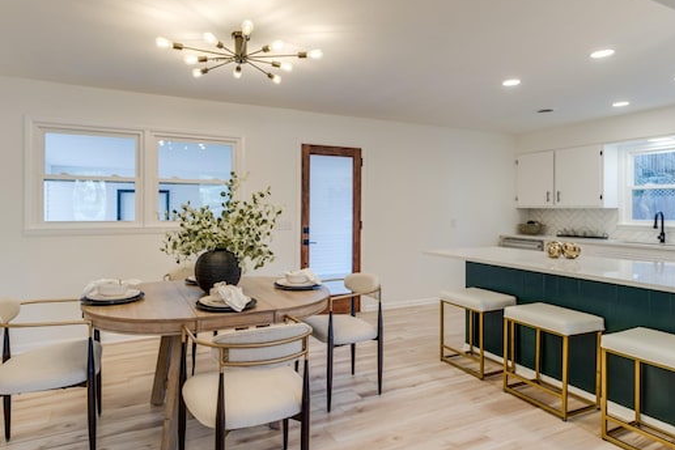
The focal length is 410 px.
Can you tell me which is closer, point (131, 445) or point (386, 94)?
point (131, 445)

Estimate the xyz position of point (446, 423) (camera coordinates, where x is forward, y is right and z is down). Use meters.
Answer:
(2.69, 0.67, 1.23)

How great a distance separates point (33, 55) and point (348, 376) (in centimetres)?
346

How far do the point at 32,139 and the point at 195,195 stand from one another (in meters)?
1.55

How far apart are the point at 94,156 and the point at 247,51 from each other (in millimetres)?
2066

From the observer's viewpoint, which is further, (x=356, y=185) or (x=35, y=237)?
(x=356, y=185)

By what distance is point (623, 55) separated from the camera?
3.17m

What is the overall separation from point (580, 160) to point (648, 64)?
243 centimetres

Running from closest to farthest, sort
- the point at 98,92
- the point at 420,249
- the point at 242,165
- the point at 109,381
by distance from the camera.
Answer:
the point at 109,381 → the point at 98,92 → the point at 242,165 → the point at 420,249

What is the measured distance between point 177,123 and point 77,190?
116 centimetres

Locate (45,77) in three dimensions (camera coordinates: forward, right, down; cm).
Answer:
(348, -260, -131)

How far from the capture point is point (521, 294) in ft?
11.6

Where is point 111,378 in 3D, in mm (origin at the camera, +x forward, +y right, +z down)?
(3210, -1779, 1205)

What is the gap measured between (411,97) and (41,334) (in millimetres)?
4262

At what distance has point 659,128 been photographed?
194 inches

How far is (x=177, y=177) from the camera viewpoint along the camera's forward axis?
4271mm

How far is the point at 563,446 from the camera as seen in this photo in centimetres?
248

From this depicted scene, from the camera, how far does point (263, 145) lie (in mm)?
4640

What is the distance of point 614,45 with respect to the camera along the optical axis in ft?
9.69

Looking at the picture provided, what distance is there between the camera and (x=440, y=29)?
2.65m

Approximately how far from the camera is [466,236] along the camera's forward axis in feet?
20.4

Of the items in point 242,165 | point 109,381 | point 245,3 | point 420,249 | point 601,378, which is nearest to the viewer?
point 245,3

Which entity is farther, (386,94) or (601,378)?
(386,94)
